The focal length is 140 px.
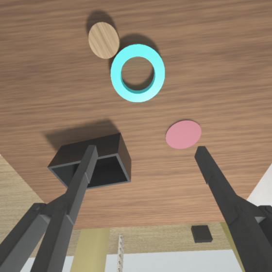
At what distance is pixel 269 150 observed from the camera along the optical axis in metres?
0.458

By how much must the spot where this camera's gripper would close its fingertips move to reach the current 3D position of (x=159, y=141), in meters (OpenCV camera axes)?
(0.062, 0.002, 0.295)

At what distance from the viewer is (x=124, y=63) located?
304 millimetres

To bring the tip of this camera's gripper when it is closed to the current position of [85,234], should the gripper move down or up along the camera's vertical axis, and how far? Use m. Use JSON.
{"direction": "down", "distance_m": 1.048}

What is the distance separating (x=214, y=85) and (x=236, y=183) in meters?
0.446

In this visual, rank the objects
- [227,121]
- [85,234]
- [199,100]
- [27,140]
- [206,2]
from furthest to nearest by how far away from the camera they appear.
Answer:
[85,234], [27,140], [227,121], [199,100], [206,2]

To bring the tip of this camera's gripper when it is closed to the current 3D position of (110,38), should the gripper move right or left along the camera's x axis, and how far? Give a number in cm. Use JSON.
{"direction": "left", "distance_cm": 5.8}

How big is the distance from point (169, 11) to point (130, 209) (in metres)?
0.726

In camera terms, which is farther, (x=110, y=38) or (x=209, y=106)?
(x=209, y=106)

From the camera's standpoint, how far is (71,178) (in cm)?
44.2

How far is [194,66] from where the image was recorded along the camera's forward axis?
12.15 inches

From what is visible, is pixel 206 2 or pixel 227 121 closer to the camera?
pixel 206 2

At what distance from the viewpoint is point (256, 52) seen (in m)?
0.294

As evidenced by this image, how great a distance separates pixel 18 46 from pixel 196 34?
1.187ft

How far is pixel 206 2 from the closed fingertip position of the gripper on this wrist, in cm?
30.0

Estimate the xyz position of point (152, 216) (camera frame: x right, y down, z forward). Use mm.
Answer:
(88, 423, 724)

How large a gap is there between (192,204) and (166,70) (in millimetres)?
617

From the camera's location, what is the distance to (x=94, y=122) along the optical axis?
1.277 ft

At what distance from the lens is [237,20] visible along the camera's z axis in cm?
26.3

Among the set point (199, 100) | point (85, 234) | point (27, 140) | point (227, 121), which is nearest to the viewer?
point (199, 100)

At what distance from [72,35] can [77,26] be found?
0.020 m

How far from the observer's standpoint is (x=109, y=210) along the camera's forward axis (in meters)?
0.681

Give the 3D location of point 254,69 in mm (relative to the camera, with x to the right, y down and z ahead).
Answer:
(269, -150, 314)

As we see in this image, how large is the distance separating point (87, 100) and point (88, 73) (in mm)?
65

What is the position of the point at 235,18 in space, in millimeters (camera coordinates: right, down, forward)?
(188, -222, 261)

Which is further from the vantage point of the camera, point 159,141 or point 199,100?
point 159,141

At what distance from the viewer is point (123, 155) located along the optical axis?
387mm
